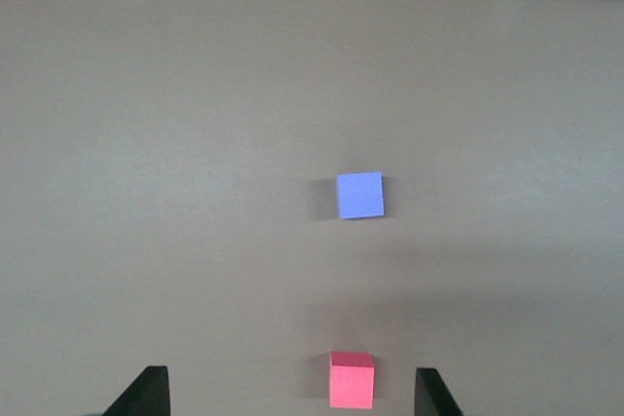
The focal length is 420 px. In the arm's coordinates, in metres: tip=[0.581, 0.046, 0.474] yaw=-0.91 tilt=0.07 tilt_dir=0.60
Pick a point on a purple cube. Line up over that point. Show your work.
Purple cube: at (359, 191)
Going straight down, the gripper lands at: (311, 267)
Offset right in the picture ≈ 0.070 m
Offset up in the picture ≈ 0.111 m
Picture right, in the arm's axes = (cos(yaw), sin(yaw)) = (cos(-0.91), sin(-0.91)) = (0.614, -0.790)
Picture up, in the arm's axes = (-sin(yaw), cos(yaw)) = (0.790, 0.614)
Move = offset right × picture right + offset up × picture up = 0.070 × (0.614, -0.790) + 0.111 × (0.790, 0.614) = (0.131, 0.013) m
New position = tip + move = (0.581, 0.046) + (0.131, 0.013) = (0.712, 0.059) m
Length of the move = √(0.131² + 0.013²) = 0.132 m
Lined up before the move (within 0.02 m)? 0.132 ≥ 0.02, so no
